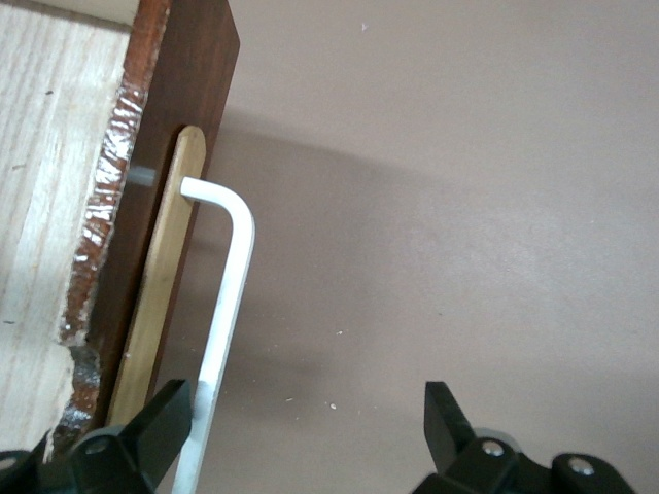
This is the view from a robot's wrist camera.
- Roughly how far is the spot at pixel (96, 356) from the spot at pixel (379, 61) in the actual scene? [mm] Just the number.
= 282
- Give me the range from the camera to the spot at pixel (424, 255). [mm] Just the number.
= 301
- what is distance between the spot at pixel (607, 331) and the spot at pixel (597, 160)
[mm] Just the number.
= 131
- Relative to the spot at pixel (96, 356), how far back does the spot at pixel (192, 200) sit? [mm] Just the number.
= 38
